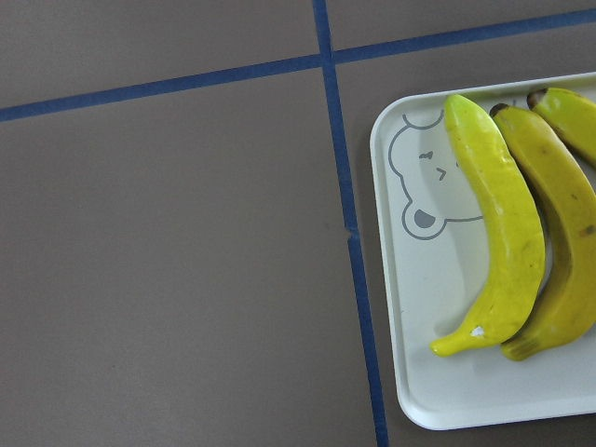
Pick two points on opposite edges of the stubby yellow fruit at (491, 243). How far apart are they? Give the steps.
Real size ≈ 16.1 cm
Opposite edges: (485, 346), (498, 131)
Size in pixels = √((498 − 485)² + (346 − 131)²) = 215 px
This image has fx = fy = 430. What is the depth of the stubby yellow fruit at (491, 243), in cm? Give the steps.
Distance from the camera = focal length × real size / size in pixels = 430 × 16.1 / 215 = 32.2 cm
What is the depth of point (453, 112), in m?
0.31
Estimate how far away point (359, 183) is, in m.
0.34
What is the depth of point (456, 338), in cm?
33.4
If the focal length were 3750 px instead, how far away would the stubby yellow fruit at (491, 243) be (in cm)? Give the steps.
Distance from the camera = focal length × real size / size in pixels = 3750 × 16.1 / 215 = 280.8 cm
